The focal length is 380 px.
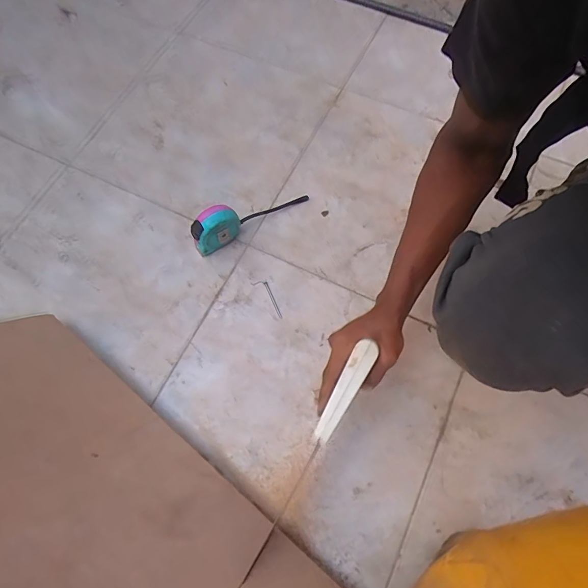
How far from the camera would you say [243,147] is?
0.735 meters

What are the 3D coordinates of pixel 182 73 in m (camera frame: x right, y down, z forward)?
(-0.238, -0.471, 0.806)

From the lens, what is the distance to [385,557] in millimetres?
491

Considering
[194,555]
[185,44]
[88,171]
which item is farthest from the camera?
[185,44]

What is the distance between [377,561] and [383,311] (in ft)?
1.086

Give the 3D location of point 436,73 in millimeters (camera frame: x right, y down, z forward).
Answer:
(292, -452, 772)

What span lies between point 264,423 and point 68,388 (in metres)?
0.270

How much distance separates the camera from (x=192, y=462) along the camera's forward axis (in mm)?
494

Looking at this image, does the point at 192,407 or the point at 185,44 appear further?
the point at 185,44

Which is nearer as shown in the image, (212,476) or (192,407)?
(212,476)

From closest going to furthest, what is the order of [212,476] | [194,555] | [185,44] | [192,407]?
[194,555], [212,476], [192,407], [185,44]

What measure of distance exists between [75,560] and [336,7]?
1.088m

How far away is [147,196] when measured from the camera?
69.7 cm

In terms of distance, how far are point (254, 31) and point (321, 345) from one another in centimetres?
73.3

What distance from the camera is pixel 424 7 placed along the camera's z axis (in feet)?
2.880

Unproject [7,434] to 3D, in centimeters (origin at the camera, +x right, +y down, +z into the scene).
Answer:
(-30.9, 15.2, 40.7)

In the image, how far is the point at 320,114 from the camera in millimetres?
768

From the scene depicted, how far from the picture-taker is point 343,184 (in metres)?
0.700

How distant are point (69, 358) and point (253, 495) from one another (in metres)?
0.322

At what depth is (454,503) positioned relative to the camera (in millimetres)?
510

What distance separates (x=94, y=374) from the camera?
53.9 cm

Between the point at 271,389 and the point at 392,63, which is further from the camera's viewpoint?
the point at 392,63

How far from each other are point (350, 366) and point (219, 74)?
723 mm
